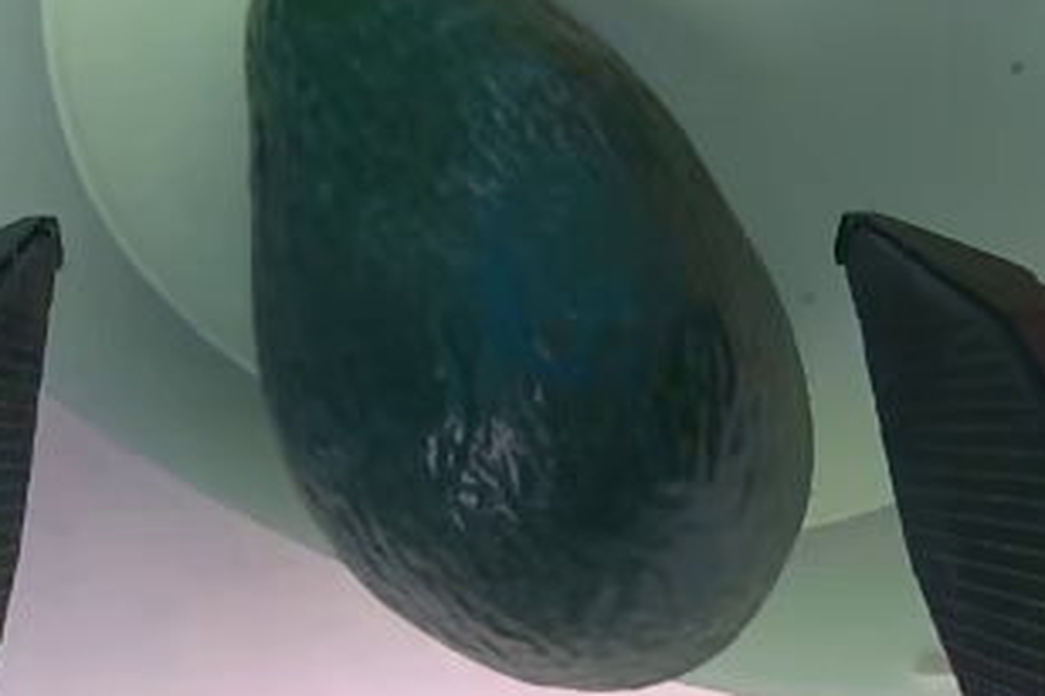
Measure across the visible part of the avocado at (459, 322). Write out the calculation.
Real size: about 5.2 cm
Opposite edges: (275, 429), (710, 177)
Apparent size = sqrt((710 - 275)^2 + (429 - 177)^2) = 503 px
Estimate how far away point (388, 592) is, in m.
0.136
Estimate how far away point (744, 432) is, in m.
0.126
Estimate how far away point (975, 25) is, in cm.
17.5
